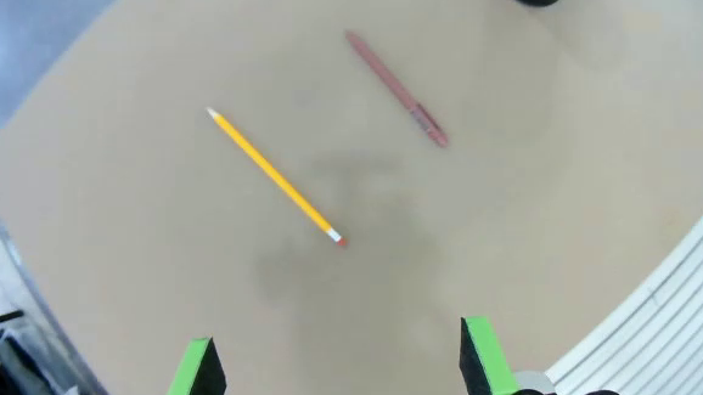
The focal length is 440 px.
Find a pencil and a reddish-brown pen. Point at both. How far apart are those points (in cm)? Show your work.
Pencil: pixel (218, 118), depth ≈ 40.9 cm
Reddish-brown pen: pixel (412, 106), depth ≈ 39.3 cm
Gap across the image ≈ 18.4 cm
Depth gap = 40.9 − 39.3 = 1.6 cm
Total distance = √(gap across the image² + depth gap²) = √(18.4² + 1.6²) = 18.5 cm
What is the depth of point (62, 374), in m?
1.517
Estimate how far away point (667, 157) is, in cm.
37.4
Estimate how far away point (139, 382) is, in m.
0.436
